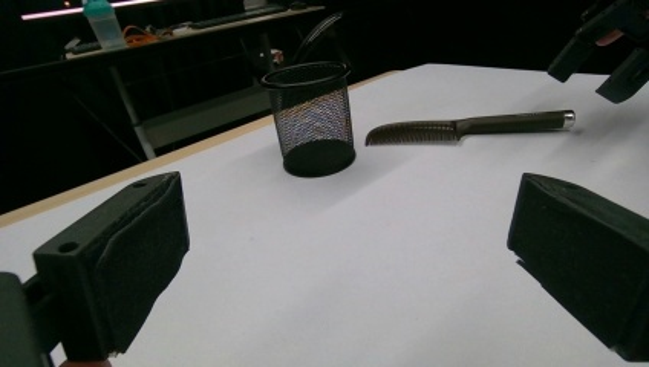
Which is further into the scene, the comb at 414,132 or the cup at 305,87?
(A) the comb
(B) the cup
A
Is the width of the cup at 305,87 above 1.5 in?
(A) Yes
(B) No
A
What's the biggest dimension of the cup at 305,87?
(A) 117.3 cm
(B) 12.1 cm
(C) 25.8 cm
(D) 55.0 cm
B
